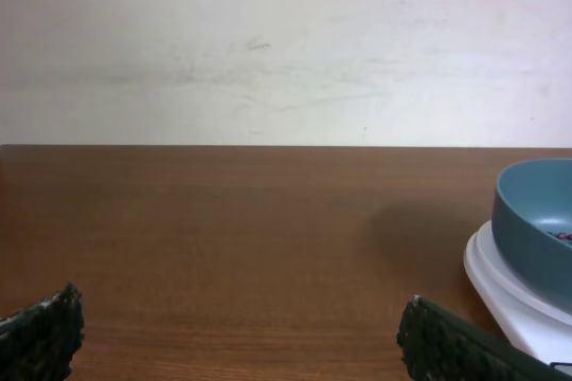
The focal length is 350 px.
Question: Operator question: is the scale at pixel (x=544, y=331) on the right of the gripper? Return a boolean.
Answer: true

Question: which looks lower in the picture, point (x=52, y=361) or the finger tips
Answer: In the picture, point (x=52, y=361) appears lower than the finger tips.

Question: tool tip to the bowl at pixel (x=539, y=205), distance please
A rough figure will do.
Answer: approx 36 centimeters

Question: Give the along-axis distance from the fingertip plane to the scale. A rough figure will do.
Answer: The scale is 11 centimeters ahead.

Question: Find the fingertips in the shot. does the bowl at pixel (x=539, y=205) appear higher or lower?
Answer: In the shot, the bowl at pixel (x=539, y=205) appears higher than the fingertips.

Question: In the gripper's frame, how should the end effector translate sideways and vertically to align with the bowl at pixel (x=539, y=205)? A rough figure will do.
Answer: You'd move 28 centimeters right and 8 centimeters down.

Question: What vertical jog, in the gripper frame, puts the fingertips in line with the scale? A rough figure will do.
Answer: That's 13 centimeters down, gripper frame.

